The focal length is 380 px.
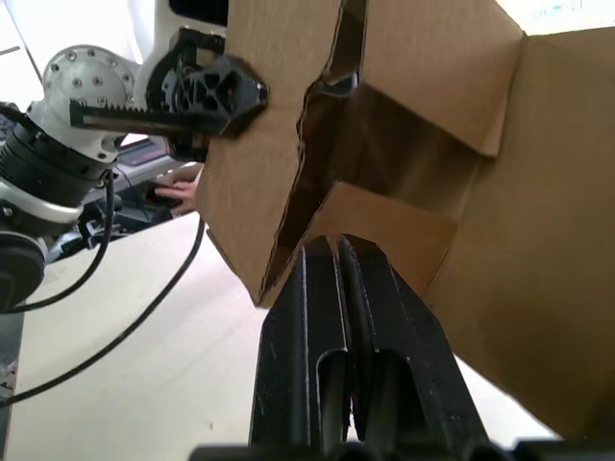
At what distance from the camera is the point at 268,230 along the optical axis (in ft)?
0.37

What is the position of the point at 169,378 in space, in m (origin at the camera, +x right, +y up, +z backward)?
(-0.131, -0.143, -0.358)

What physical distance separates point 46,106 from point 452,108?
0.773 ft

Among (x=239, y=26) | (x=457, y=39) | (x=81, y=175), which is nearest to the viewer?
(x=457, y=39)

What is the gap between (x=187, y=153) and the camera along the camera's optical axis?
0.566 ft

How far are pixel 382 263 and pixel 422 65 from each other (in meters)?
0.05

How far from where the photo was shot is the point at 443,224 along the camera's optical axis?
0.385 ft

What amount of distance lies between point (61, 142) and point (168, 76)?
0.10m

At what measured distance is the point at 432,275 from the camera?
0.12 meters

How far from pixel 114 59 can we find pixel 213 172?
0.14m

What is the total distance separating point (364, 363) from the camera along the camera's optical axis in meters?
0.06

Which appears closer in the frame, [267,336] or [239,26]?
[267,336]

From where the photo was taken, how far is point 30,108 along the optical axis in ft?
0.76

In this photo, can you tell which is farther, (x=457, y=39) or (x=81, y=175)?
(x=81, y=175)

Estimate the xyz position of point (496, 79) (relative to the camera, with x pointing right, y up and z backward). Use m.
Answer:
(0.053, 0.042, -0.103)

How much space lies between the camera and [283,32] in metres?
0.11

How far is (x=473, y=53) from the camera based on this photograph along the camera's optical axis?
0.318 feet

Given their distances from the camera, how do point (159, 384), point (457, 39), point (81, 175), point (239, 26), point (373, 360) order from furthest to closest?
point (159, 384)
point (81, 175)
point (239, 26)
point (457, 39)
point (373, 360)

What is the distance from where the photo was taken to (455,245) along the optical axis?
11.9 cm

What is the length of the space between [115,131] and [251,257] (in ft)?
0.28

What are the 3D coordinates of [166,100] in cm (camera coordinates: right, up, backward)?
(-6.8, 6.3, -18.1)

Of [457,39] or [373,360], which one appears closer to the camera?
[373,360]

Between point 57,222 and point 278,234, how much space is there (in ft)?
0.67
